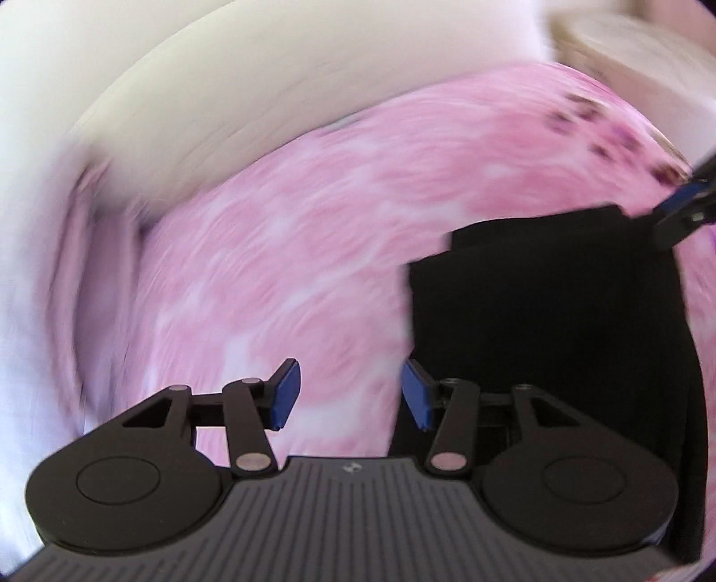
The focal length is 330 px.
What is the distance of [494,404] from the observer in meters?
0.10

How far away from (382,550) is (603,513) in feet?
0.13

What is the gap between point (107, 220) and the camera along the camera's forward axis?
1.572 ft

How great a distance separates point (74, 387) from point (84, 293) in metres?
0.15

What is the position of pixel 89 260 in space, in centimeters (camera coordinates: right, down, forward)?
(-43.5, -6.1, 41.6)

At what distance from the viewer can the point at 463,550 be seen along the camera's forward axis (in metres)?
0.04

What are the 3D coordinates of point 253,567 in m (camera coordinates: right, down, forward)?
(-0.015, 0.039, 0.035)

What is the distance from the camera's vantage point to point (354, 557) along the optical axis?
3.8 cm

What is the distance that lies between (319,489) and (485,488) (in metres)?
0.03

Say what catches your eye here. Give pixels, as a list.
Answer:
- black garment (541, 340)
- pink bedspread (290, 268)

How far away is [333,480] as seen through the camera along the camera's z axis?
0.183 ft

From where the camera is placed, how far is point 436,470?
5.8 cm

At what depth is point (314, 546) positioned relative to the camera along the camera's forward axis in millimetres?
40

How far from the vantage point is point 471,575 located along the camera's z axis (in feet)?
0.11

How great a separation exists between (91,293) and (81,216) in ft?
0.44
